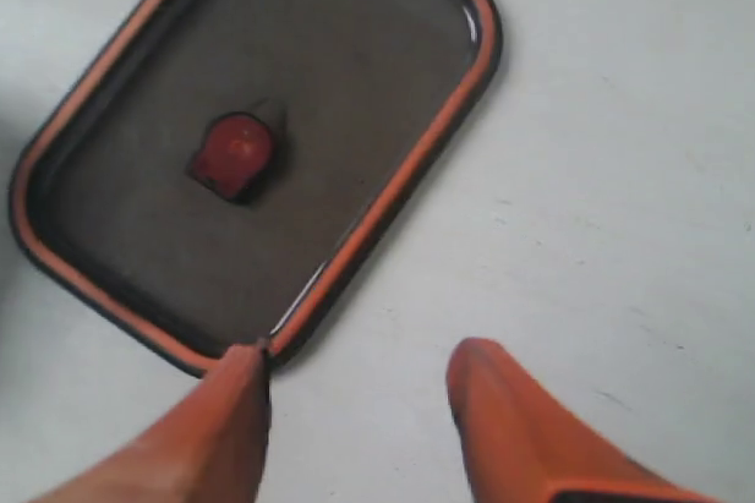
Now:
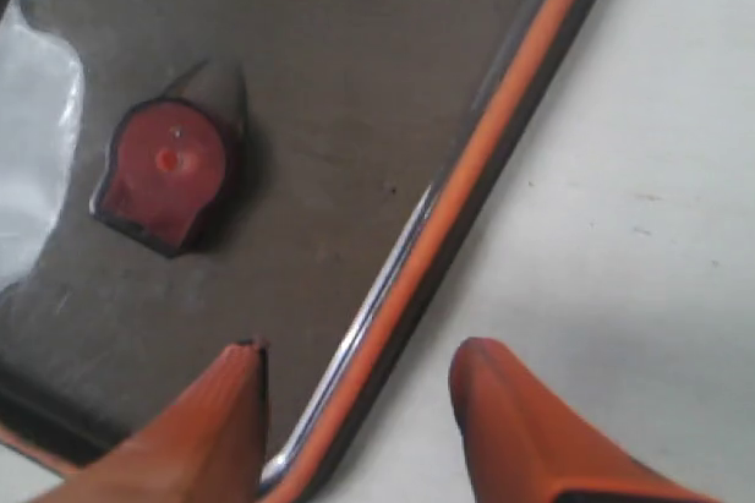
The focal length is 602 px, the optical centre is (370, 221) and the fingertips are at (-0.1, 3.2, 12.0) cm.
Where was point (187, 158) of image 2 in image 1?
[248, 148]
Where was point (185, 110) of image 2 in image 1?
[253, 121]
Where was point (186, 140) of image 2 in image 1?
[250, 137]
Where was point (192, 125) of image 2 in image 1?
[256, 130]
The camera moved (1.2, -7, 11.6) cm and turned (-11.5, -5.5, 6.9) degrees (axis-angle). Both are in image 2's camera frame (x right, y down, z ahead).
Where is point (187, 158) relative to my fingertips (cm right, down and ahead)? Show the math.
Same point in image 1: (248, 148)
Lens distortion: small
Corrected for the turn = (248, 148) rotated by (11.5, 5.5, -6.9) degrees = (288, 35)
Shift in y = 35 - 158 = -123 px
Pixels from centre = 35 - 221 = -186 px
Depth = (focal length × move down - pixels from centre × move ahead) / shift = (602 × (-7) - (-186) × 11.6) / (-123) = (-4214 - (-2157.6)) / (-123) = -2056.4 / (-123) = 16.7 cm
Right of the camera = (x - centre x) × depth / focal length = (187 - 370) × 16.7 / 602 = -5.1 cm
Down from the camera = (y - centre y) × depth / focal length = (158 - 221) × 16.7 / 602 = -1.7 cm
From the fingertips = (right, down, depth) - fingertips = (-5.1, -1.7, 16.7) - (-0.1, 3.2, 12.0) = (-5.0, -4.9, 4.7) cm
If I closed now, would that point be between the fingertips? no
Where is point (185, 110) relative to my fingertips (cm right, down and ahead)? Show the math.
Same point in image 1: (253, 121)
Lens distortion: small
Corrected for the turn = (253, 121) rotated by (11.5, 5.5, -6.9) degrees = (289, 6)
Shift in x = 289 - 185 = 104 px
Pixels from centre = 289 - 370 = -81 px
Depth = (focal length × move right - pixels from centre × move ahead) / shift = (602 × 1.2 - (-81) × 11.6) / 104 = (722.4 - (-939.6)) / 104 = 1662 / 104 = 16.0 cm
Right of the camera = (x - centre x) × depth / focal length = (185 - 370) × 16.0 / 602 = -4.9 cm
Down from the camera = (y - centre y) × depth / focal length = (110 - 221) × 16.0 / 602 = -3.0 cm
From the fingertips = (right, down, depth) - fingertips = (-4.9, -3.0, 16.0) - (-0.1, 3.2, 12.0) = (-4.8, -6.2, 4.0) cm
If I closed now, would that point be between the fingertips? no
